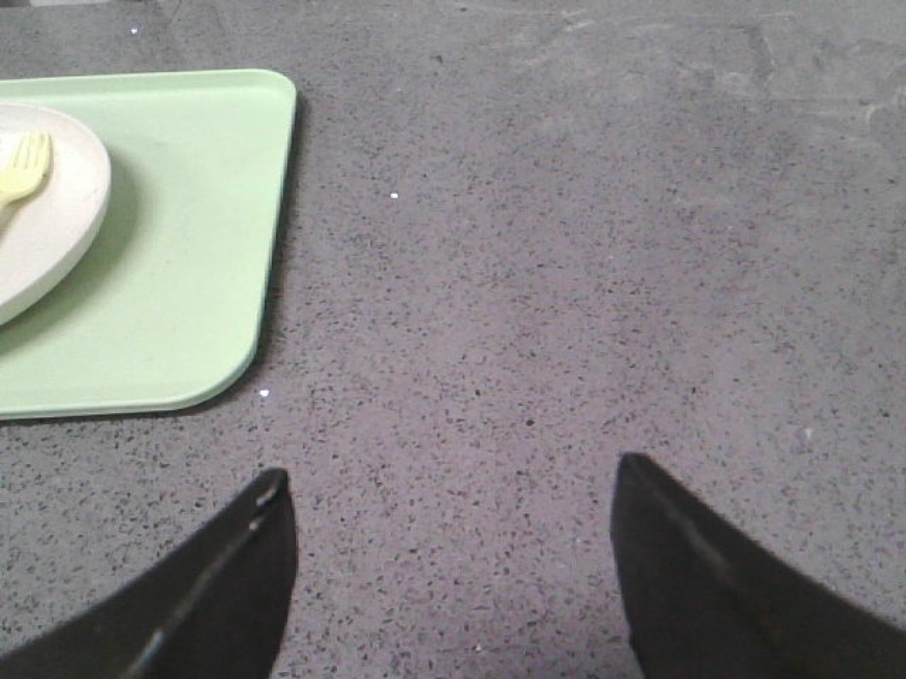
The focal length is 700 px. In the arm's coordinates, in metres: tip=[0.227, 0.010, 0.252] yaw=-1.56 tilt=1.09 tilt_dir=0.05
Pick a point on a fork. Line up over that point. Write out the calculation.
Fork: pixel (23, 173)
Where the gripper would land: below the image
Error right in the image ≈ -0.259 m
Error up in the image ≈ 0.283 m
Image right, in the arm's axes = (cos(yaw), sin(yaw)) = (cos(-1.56), sin(-1.56)) = (0.011, -1.000)
Image up, in the arm's axes = (-sin(yaw), cos(yaw)) = (1.000, 0.011)
Move = error right · image right + error up · image up = -0.259 · (0.011, -1.000) + 0.283 · (1.000, 0.011) = (0.280, 0.262) m
New position = tip + move = (0.227, 0.010) + (0.280, 0.262) = (0.507, 0.272) m
Distance to move = √(0.280² + 0.262²) = 0.383 m
Lined up to begin with (within 0.02 m)? 0.383 ≥ 0.02, so no
